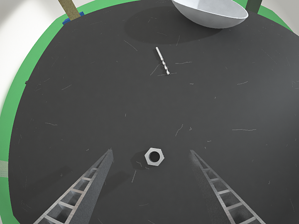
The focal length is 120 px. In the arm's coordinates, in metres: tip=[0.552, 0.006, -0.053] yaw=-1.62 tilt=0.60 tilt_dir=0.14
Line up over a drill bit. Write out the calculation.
Drill bit: at (162, 60)
Spot straight below the gripper: (155, 155)
Offset right in the picture ≈ 0.013 m
Offset up in the picture ≈ 0.139 m
Picture right, in the arm's axes = (cos(yaw), sin(yaw)) = (cos(-1.62), sin(-1.62)) = (-0.049, -0.999)
Picture up, in the arm's axes = (-sin(yaw), cos(yaw)) = (0.999, -0.049)
Move = offset right × picture right + offset up × picture up = 0.013 × (-0.049, -0.999) + 0.139 × (0.999, -0.049) = (0.138, -0.020) m
Goal = tip + move = (0.552, 0.006) + (0.138, -0.020) = (0.690, -0.014) m
Distance to move = √(0.138² + (-0.020)²) = 0.139 m
Lined up before moving (within 0.02 m)? 0.139 ≥ 0.02, so no
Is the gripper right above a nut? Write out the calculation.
Nut: at (148, 157)
Spot straight below the gripper: (155, 155)
Offset right in the picture ≈ -0.007 m
Offset up in the picture ≈ -0.001 m
Picture right, in the arm's axes = (cos(yaw), sin(yaw)) = (cos(-1.62), sin(-1.62)) = (-0.049, -0.999)
Picture up, in the arm's axes = (-sin(yaw), cos(yaw)) = (0.999, -0.049)
Move = offset right × picture right + offset up × picture up = -0.007 × (-0.049, -0.999) + (-0.001) × (0.999, -0.049) = (-0.001, 0.007) m
Goal = tip + move = (0.552, 0.006) + (-0.001, 0.007) = (0.551, 0.013) m
Distance to move = √((-0.001)² + 0.007²) = 0.007 m
Lined up (within 0.02 m)? 0.007 < 0.02, so yes
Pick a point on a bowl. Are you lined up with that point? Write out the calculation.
Bowl: at (214, 8)
Spot straight below the gripper: (155, 155)
Offset right in the picture ≈ 0.173 m
Offset up in the picture ≈ 0.346 m
Picture right, in the arm's axes = (cos(yaw), sin(yaw)) = (cos(-1.62), sin(-1.62)) = (-0.049, -0.999)
Picture up, in the arm's axes = (-sin(yaw), cos(yaw)) = (0.999, -0.049)
Move = offset right × picture right + offset up × picture up = 0.173 × (-0.049, -0.999) + 0.346 × (0.999, -0.049) = (0.337, -0.190) m
Goal = tip + move = (0.552, 0.006) + (0.337, -0.190) = (0.889, -0.184) m
Distance to move = √(0.337² + (-0.190)²) = 0.387 m
Lined up (within 0.02 m)? 0.387 ≥ 0.02, so no
